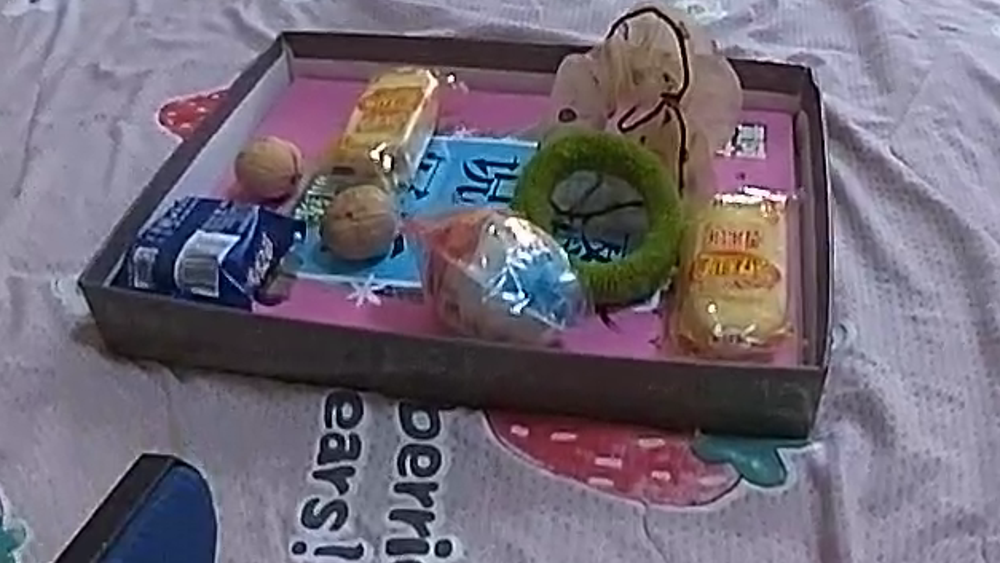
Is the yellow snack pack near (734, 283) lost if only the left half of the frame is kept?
yes
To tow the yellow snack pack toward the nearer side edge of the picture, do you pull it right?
yes
